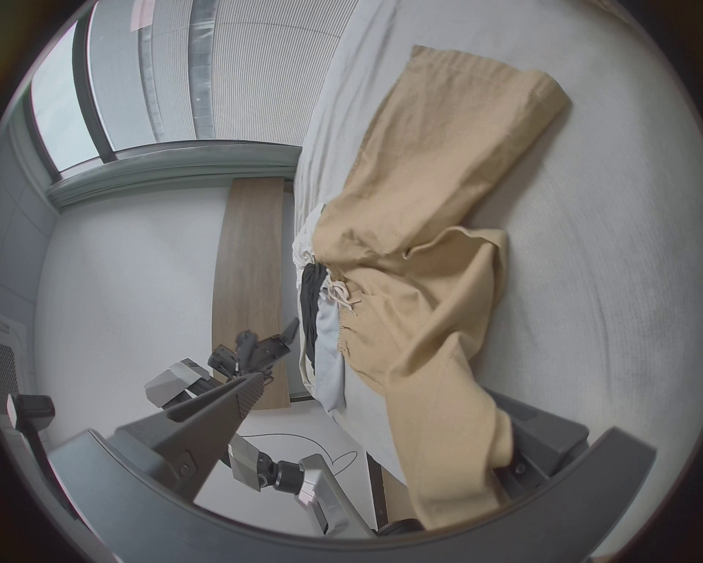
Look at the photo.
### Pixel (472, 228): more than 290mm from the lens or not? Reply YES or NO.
NO

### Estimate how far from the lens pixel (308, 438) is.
Roughly 80.6cm

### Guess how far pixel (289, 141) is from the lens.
Roughly 108.8cm

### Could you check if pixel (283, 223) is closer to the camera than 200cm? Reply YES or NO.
YES

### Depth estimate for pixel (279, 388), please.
Roughly 86.1cm

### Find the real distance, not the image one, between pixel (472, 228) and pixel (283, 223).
Roughly 131.4cm

